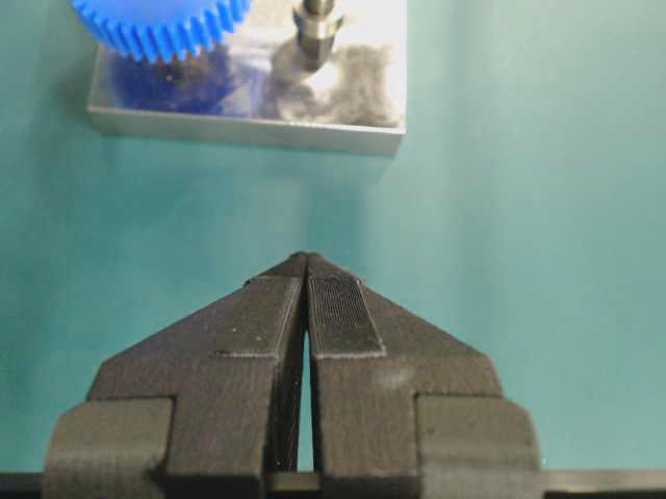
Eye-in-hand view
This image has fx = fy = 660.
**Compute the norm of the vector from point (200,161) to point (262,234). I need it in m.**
Around 0.044 meters

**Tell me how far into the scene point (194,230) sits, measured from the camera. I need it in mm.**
Around 278 millimeters

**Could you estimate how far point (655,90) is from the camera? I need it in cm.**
Around 31.5 centimeters

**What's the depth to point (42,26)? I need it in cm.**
Around 30.8 centimeters

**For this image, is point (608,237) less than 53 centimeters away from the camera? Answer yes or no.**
Yes

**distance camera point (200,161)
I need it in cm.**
Around 28.9 centimeters

